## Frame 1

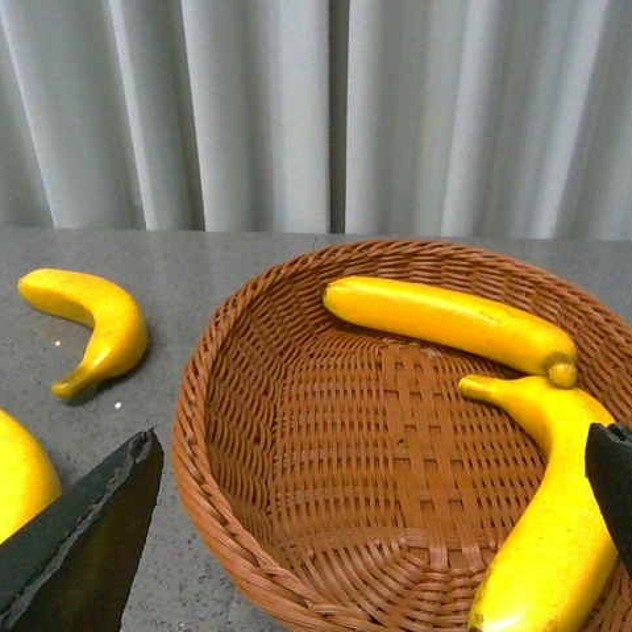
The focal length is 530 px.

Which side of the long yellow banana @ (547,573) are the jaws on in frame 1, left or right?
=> left
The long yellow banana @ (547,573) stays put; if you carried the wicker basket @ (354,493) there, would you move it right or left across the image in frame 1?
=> right
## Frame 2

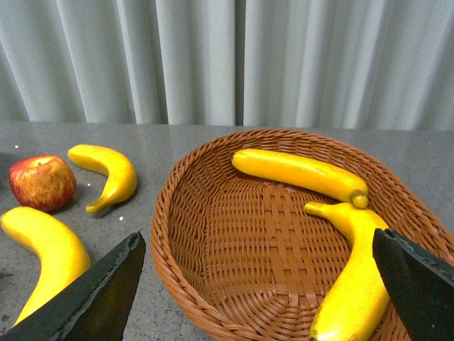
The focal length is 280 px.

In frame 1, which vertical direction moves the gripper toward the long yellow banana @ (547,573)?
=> down
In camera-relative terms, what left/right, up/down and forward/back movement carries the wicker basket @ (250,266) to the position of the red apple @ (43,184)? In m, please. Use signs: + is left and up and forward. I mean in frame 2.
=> +0.244, +0.077, +0.064
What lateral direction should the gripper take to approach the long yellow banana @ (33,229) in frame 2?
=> left
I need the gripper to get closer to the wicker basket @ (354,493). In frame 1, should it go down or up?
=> down
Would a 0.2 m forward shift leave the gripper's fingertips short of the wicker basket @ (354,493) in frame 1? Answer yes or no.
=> no
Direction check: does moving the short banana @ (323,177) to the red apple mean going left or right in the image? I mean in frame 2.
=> left
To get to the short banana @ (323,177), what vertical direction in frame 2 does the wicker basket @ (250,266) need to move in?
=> up
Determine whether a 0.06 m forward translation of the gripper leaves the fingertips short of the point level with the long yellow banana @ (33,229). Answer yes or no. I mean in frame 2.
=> yes
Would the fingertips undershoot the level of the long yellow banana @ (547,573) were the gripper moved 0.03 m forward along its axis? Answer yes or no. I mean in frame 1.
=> yes
